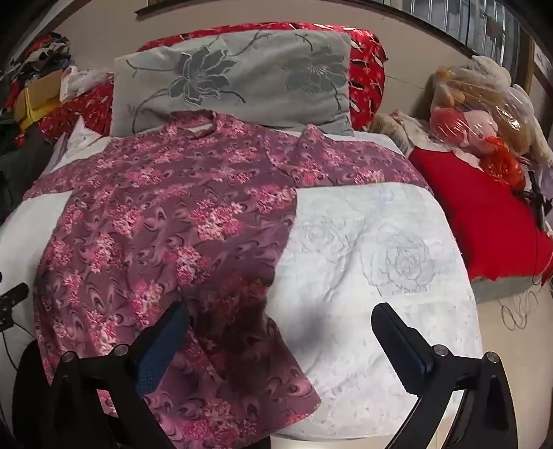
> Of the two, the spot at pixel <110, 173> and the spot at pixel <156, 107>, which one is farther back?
The spot at pixel <156, 107>
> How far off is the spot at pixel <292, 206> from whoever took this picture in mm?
281 mm
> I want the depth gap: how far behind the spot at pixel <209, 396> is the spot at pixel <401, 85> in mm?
531 mm
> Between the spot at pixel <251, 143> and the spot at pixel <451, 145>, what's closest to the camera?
The spot at pixel <251, 143>
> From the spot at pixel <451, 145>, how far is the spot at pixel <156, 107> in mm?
863 mm
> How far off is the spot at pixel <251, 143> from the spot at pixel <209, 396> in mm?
390 mm
